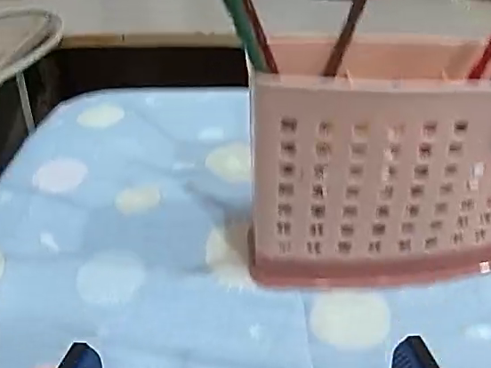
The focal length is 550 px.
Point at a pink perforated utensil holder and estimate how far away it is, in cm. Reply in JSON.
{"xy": [393, 169], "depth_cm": 29.9}
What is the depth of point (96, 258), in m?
0.375
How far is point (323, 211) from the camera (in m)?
0.317
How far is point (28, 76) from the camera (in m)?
0.675
